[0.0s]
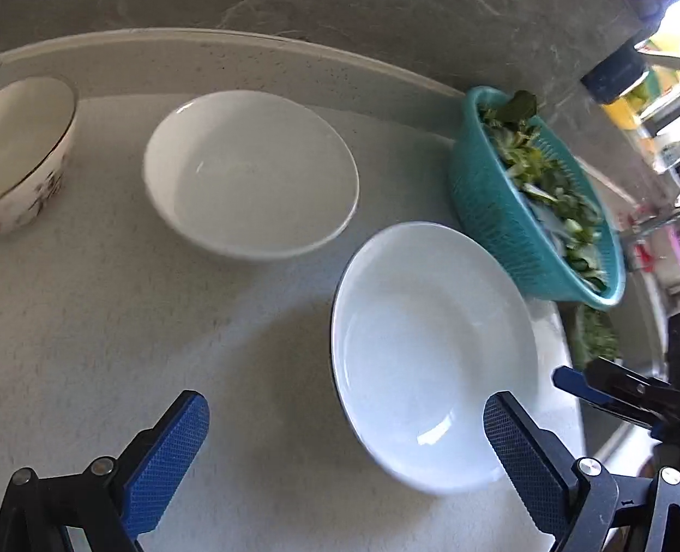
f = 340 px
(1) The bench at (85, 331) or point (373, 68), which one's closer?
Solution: It's the bench at (85, 331).
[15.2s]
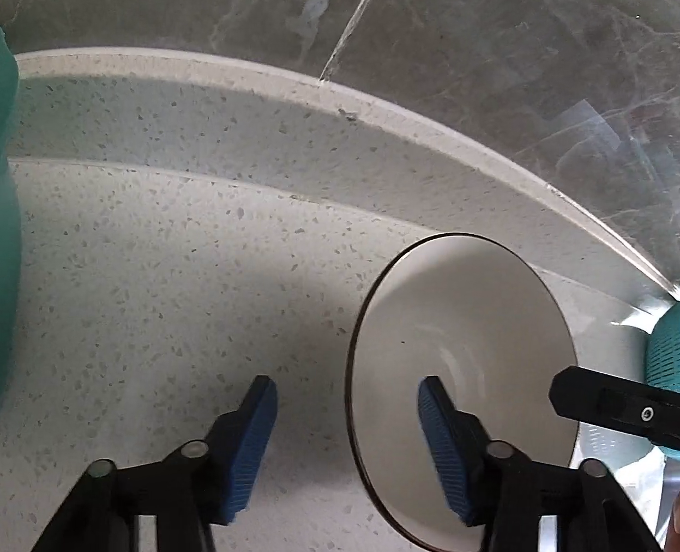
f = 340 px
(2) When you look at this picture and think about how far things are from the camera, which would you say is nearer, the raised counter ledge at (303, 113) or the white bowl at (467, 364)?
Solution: Going with the raised counter ledge.
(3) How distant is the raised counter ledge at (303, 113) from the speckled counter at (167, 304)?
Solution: I'd say 0.092 m.
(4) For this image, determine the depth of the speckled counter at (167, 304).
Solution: Somewhere near 0.125 m.
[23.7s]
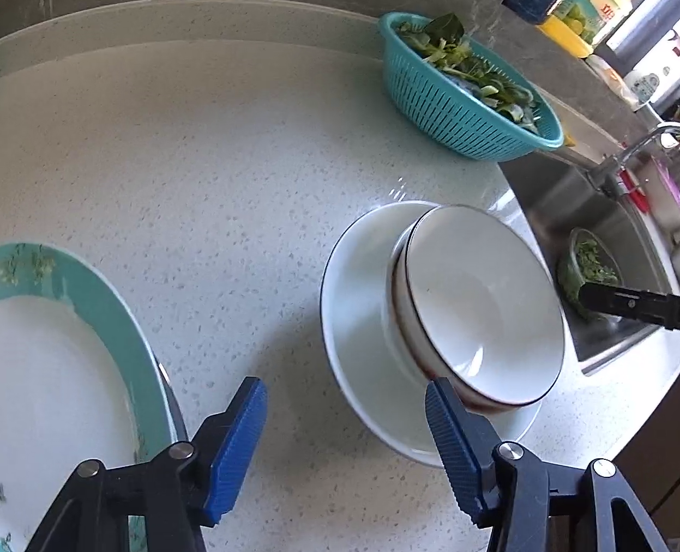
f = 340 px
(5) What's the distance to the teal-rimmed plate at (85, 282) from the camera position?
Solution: Looks like 0.160 m.
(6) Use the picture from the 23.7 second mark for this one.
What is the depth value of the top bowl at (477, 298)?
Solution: I'd estimate 0.206 m.
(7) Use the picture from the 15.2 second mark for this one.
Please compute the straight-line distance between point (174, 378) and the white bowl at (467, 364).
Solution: Straight line: 0.132 m.
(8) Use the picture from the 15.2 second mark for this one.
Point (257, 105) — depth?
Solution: About 0.115 m from the camera.
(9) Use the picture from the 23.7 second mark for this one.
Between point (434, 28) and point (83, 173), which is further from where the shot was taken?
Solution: Point (434, 28) is the farther one.
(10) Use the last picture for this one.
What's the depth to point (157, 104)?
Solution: Point (157, 104) sits about 0.294 m away.
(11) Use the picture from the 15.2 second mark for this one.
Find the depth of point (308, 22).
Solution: Somewhere near 0.093 m.
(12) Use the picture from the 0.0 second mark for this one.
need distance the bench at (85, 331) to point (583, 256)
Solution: I'd say 0.483 m.
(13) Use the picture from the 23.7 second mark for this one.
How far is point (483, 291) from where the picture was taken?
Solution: Maybe 0.210 m.
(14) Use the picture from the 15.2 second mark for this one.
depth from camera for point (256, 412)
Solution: The depth is 0.090 m.
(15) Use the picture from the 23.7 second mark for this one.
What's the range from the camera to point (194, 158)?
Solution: It's 0.273 m away.
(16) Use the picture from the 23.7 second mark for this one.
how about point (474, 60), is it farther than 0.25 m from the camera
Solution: yep
